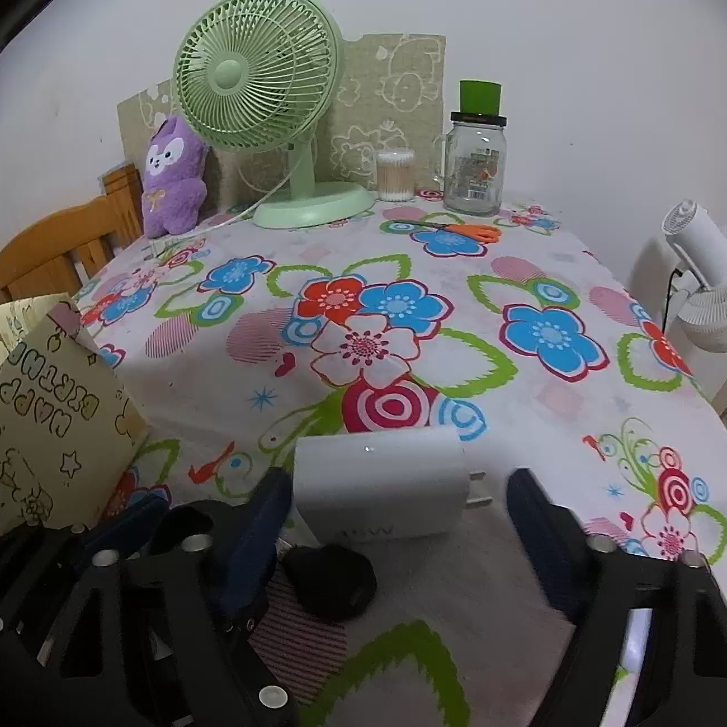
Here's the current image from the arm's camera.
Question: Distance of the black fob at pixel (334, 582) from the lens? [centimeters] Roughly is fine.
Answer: 11 centimeters from the camera.

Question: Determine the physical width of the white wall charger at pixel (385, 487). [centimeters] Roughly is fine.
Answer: I'd put it at 6 centimeters.

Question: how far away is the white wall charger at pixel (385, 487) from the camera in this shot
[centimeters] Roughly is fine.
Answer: Looks like 10 centimeters.

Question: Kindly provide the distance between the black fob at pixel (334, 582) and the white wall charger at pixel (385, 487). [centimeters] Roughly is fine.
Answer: 5 centimeters or so.

